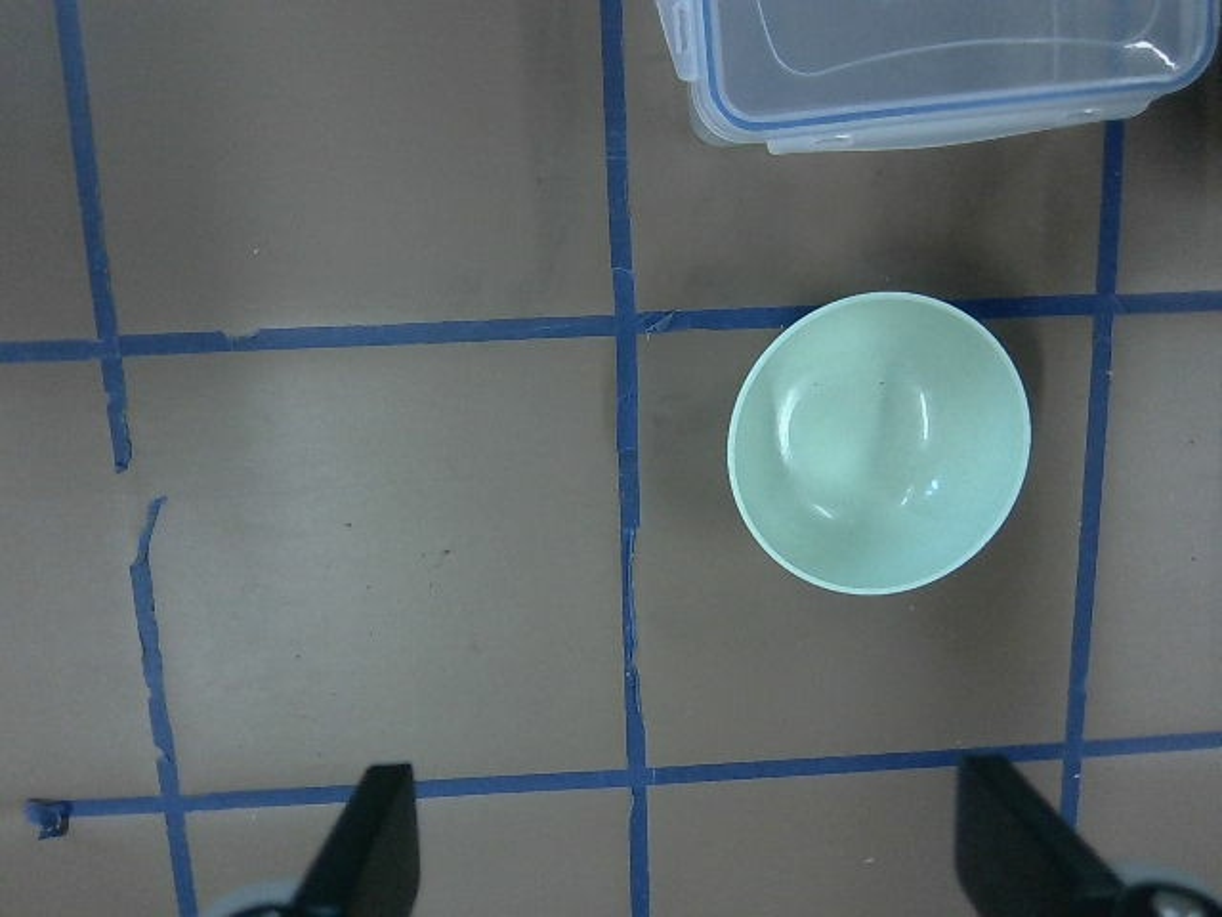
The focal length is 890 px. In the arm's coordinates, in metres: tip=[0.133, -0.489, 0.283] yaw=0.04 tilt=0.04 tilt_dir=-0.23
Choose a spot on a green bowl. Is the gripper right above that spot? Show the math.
Green bowl: pixel (881, 447)
Going straight down, the gripper lands at: (615, 502)
Error right in the image ≈ 0.134 m
Error up in the image ≈ 0.025 m
Image right, in the arm's axes = (cos(yaw), sin(yaw)) = (cos(0.04), sin(0.04)) = (0.999, 0.040)
Image up, in the arm's axes = (-sin(yaw), cos(yaw)) = (-0.040, 0.999)
Move = error right · image right + error up · image up = 0.134 · (0.999, 0.040) + 0.025 · (-0.040, 0.999) = (0.133, 0.030) m
Goal = tip + move = (0.133, -0.489) + (0.133, 0.030) = (0.266, -0.459) m
Distance to move = √(0.133² + 0.030²) = 0.136 m
Lined up (within 0.02 m)? 0.136 ≥ 0.02, so no
